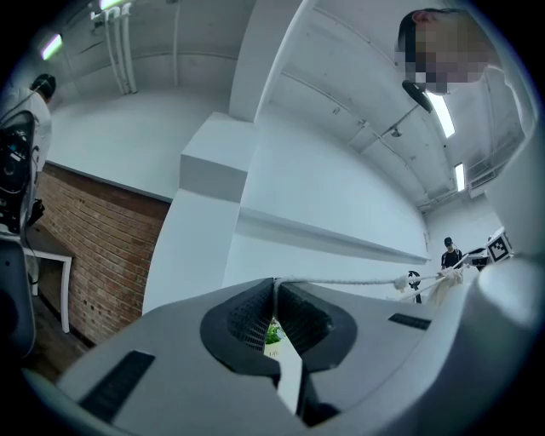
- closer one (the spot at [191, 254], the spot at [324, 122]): the spot at [191, 254]
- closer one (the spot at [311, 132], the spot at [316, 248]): the spot at [316, 248]
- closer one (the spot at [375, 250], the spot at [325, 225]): the spot at [325, 225]
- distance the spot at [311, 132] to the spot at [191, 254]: 6 feet
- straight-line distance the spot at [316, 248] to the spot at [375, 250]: 3 feet
